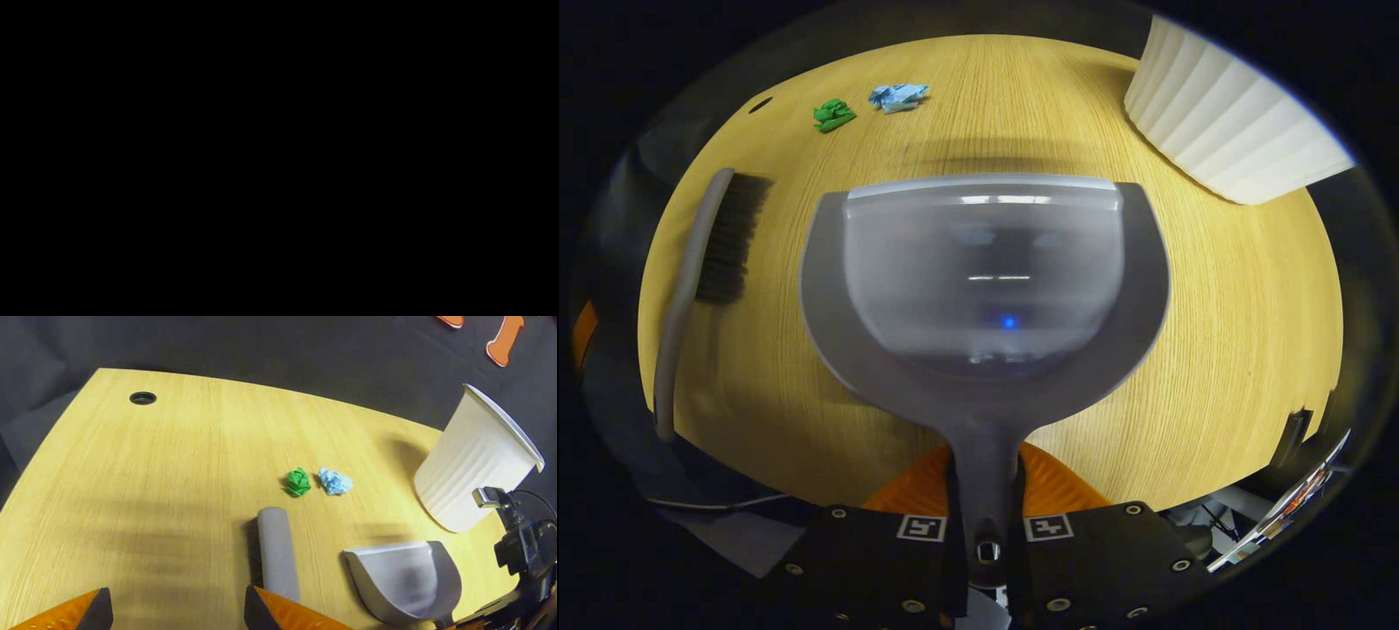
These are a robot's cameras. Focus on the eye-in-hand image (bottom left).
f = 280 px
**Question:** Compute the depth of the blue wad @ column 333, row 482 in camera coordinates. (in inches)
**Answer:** The camera is 19.4 in from the blue wad @ column 333, row 482.

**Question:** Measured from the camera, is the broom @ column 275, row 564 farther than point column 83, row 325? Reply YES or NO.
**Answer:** NO.

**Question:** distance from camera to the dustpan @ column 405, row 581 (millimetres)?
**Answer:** The camera is 391 mm from the dustpan @ column 405, row 581.

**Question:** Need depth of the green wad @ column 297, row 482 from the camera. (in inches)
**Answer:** Estimated at 18.0 in.

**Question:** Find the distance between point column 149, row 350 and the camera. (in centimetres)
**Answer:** 55.3 cm.

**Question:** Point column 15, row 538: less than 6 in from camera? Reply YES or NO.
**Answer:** NO.

